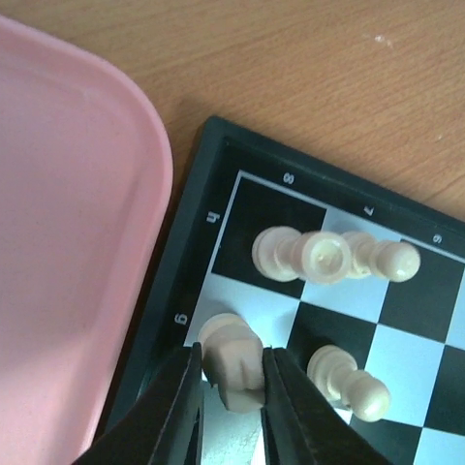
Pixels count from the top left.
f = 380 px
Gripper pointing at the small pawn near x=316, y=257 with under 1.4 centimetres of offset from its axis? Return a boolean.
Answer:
false
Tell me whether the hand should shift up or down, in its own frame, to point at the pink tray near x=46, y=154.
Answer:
up
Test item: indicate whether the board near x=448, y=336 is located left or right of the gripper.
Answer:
right
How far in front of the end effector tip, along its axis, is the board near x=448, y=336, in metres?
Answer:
0.040 metres
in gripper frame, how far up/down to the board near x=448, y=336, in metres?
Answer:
down 0.023 metres
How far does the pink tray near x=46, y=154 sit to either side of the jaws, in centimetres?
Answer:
left 5.7 centimetres
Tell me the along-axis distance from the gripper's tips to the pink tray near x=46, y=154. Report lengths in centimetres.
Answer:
4.2 centimetres
